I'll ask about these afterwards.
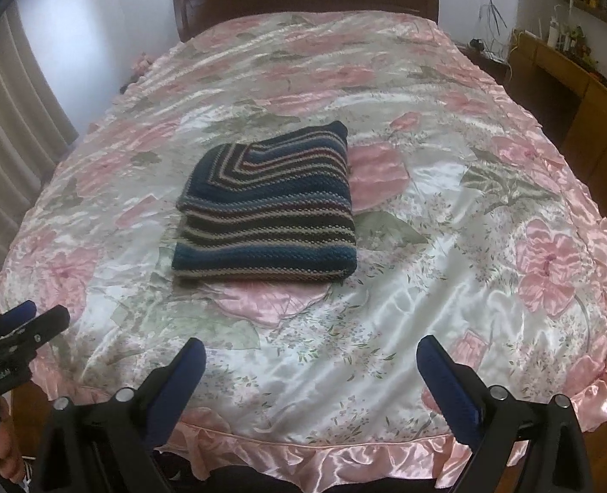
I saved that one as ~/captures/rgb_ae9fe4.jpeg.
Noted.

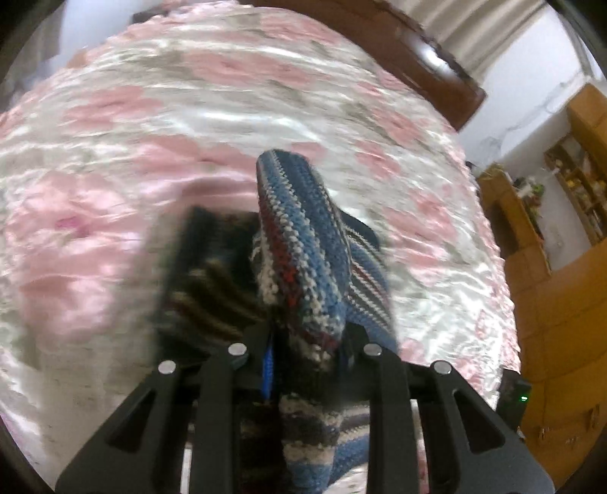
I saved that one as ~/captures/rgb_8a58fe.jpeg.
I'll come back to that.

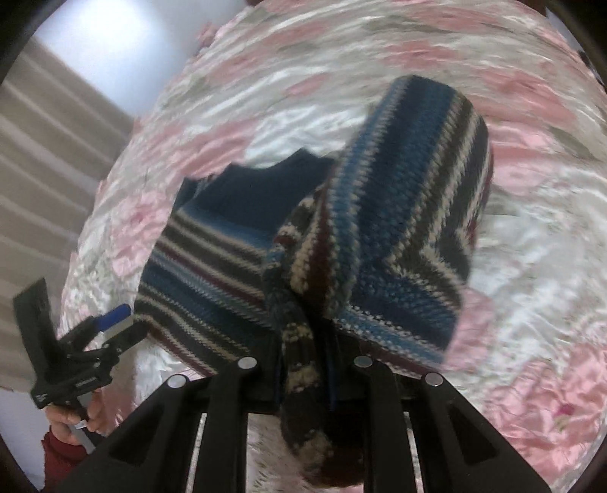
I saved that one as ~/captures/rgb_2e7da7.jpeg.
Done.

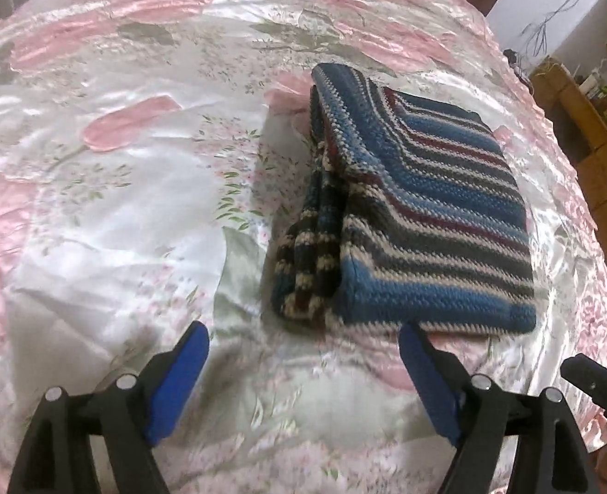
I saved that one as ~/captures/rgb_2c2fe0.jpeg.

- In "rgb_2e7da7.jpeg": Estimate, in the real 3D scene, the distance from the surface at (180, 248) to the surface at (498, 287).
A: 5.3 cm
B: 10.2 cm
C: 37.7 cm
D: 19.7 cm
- C
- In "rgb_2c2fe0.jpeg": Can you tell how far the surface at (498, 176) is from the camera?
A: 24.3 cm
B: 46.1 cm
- A
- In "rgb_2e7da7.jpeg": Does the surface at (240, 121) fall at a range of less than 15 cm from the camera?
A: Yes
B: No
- B
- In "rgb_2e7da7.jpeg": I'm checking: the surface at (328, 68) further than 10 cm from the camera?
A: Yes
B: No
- A
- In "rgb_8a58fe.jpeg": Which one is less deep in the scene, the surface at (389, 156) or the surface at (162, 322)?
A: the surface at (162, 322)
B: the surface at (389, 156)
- A
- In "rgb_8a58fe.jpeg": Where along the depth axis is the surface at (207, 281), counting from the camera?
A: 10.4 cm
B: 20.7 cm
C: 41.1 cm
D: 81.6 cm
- B
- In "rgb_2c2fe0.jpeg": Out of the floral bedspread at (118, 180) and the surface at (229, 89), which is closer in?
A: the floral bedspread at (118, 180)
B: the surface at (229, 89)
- A
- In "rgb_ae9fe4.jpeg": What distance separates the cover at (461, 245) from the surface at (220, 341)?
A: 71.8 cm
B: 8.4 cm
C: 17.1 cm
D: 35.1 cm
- D
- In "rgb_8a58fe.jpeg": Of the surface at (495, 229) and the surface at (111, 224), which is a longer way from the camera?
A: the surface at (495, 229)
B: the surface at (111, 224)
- A
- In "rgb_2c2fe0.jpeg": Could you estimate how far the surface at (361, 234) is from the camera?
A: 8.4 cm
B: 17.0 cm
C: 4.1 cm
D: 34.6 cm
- B
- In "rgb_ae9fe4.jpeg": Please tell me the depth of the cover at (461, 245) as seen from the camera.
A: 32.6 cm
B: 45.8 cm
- A
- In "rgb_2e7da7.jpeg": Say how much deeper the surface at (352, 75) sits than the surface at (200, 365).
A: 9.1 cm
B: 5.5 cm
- A
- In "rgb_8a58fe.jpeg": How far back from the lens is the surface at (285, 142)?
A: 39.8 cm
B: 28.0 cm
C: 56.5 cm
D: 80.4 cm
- A
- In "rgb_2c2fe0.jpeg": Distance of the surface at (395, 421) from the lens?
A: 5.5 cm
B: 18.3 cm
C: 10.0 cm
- B
